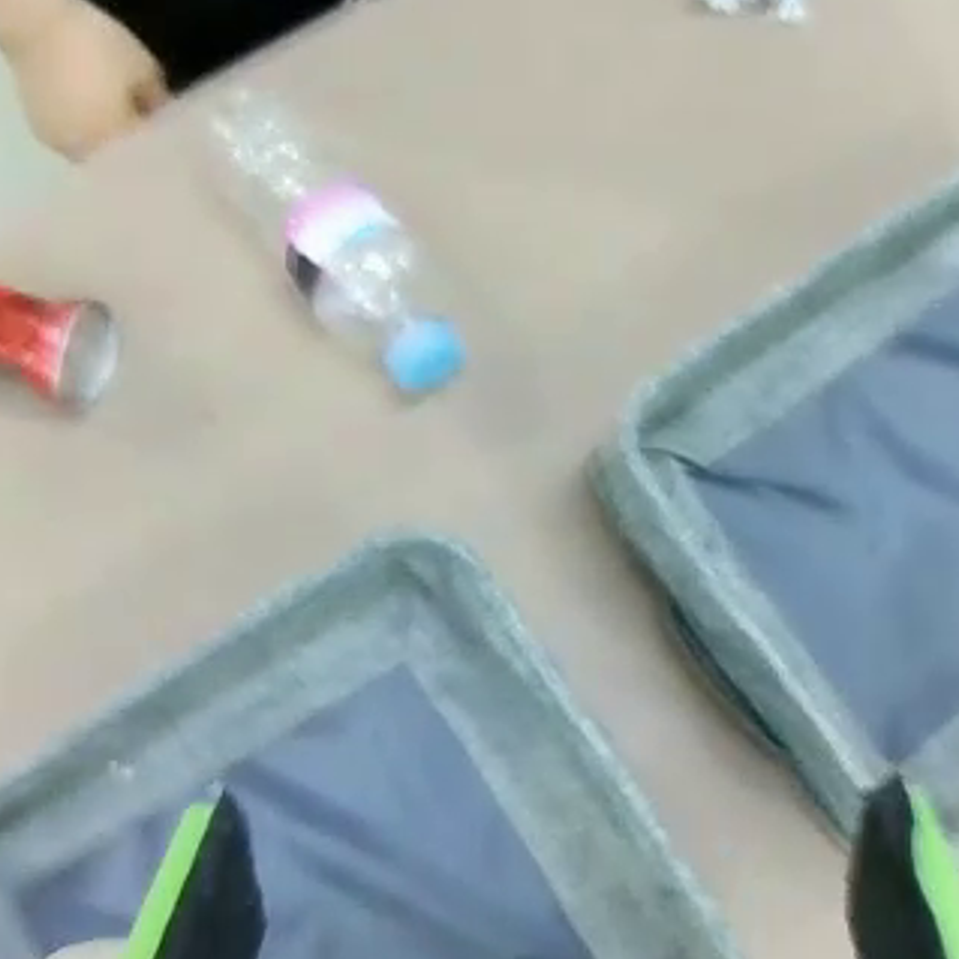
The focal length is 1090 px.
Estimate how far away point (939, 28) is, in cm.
54.1
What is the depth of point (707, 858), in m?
0.441
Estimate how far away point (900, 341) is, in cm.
48.8
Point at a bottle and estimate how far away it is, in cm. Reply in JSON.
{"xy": [353, 263], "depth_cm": 45.2}
